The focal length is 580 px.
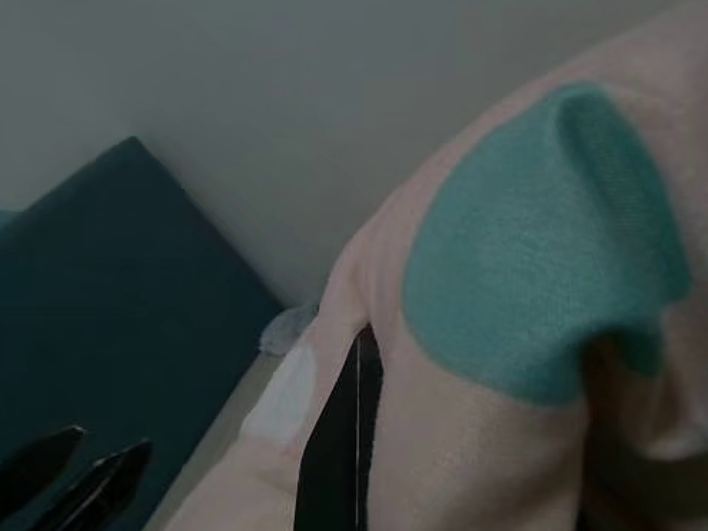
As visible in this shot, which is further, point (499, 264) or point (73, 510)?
point (73, 510)

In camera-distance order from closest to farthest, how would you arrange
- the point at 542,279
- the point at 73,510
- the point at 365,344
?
1. the point at 542,279
2. the point at 365,344
3. the point at 73,510

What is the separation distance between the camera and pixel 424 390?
0.204 feet

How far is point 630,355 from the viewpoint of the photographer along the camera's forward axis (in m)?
0.06

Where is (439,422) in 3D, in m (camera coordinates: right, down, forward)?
(0.009, 0.016, 0.060)

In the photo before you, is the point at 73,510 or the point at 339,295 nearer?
the point at 339,295

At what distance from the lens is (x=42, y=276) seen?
92.2 cm

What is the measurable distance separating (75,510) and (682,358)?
12.56 inches

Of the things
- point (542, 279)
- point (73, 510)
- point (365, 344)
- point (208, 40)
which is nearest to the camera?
point (542, 279)

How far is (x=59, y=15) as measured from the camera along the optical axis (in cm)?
93.3

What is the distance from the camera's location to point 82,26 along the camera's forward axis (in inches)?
36.71

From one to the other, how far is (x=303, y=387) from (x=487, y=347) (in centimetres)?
7.5

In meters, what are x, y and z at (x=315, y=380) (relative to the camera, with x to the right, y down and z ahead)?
(-0.008, 0.024, 0.124)

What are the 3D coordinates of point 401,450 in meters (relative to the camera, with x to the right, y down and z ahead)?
(0.005, 0.020, 0.063)

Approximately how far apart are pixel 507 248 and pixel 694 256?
0.02 m

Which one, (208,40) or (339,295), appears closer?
(339,295)

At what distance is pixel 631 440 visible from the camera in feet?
0.23

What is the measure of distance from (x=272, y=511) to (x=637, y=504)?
0.223ft

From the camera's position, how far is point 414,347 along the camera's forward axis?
0.06 metres

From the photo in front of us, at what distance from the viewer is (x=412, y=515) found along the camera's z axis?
0.200 feet

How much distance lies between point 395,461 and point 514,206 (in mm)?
30

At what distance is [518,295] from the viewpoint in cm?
5.8
